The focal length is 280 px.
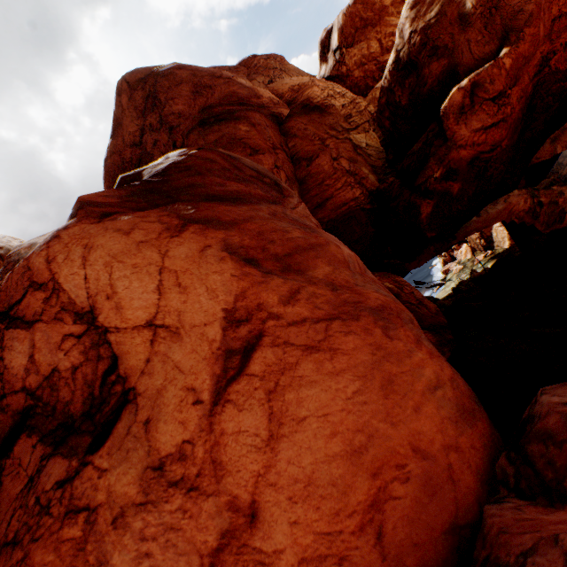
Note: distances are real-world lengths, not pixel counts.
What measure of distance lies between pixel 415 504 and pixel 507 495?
2.52 metres

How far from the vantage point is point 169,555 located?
4.94 meters

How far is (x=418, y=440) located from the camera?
6512 mm

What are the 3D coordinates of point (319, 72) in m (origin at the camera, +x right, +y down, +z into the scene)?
(4.28, -25.18, 33.78)

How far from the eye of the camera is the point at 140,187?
10438 mm

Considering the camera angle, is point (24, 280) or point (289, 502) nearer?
point (289, 502)

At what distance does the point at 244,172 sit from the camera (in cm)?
1266

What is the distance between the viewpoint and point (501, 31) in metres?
13.0

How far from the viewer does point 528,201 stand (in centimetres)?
1752

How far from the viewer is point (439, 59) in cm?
1548

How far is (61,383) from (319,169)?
19.3 meters

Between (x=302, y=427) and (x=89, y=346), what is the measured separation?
567cm

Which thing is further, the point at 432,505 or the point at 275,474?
the point at 432,505

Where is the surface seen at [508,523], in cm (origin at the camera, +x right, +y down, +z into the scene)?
(421, 447, 529)

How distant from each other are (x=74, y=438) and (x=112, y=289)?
3585 millimetres

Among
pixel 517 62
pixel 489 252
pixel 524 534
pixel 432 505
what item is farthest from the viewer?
pixel 489 252

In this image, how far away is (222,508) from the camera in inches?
208

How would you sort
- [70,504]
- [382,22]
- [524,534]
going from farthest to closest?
[382,22], [70,504], [524,534]

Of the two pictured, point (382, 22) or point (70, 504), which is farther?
point (382, 22)

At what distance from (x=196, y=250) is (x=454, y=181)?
15.2 metres

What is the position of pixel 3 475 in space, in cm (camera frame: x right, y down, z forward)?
(-678, 464, 686)

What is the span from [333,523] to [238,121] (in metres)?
21.4

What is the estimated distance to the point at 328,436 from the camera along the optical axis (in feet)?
19.9
